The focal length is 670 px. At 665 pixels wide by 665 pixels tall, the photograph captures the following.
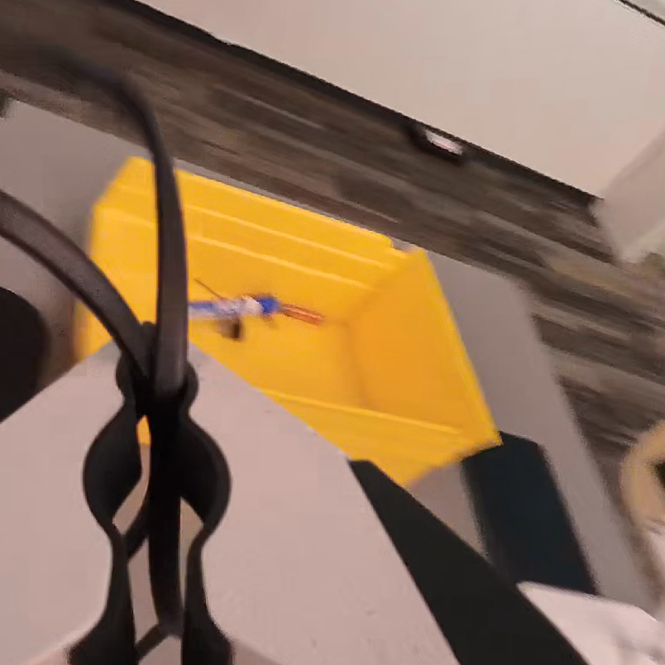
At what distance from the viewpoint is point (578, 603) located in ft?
1.979

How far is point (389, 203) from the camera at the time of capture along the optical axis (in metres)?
2.707

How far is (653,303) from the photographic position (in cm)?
336.8

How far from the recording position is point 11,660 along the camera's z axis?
2.33 inches

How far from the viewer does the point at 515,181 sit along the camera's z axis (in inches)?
139.66

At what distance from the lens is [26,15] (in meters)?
2.245

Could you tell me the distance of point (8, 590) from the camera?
0.066m

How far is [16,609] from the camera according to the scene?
6.4 cm

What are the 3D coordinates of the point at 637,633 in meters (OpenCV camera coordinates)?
(0.237, 0.254, 0.616)

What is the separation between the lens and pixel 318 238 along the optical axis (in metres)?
0.608
